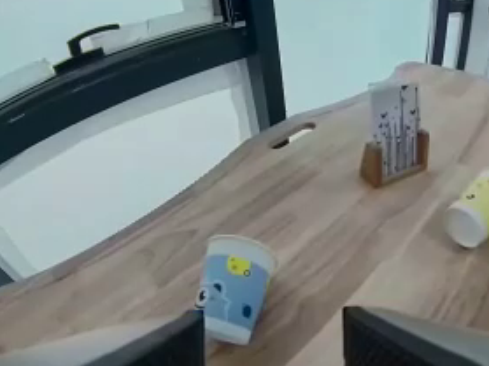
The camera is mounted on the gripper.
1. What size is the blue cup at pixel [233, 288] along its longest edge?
Around 8.9 cm.
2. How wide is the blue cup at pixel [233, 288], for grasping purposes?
Around 5.9 cm.
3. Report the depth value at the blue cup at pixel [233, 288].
Around 21.0 cm.
